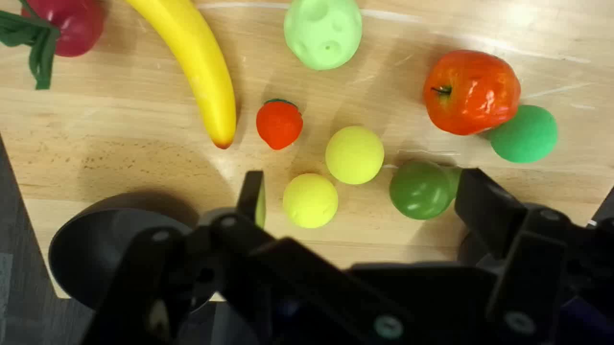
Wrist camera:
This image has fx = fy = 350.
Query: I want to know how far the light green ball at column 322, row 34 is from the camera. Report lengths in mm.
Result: 281 millimetres.
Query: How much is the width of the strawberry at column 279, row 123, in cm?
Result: 4.5 centimetres.
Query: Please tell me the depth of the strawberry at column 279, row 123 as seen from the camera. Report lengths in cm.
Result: 32.0 centimetres.
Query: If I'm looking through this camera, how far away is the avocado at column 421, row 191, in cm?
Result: 37.0 centimetres.
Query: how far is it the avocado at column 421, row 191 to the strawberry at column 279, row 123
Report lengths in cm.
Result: 16.7 centimetres.
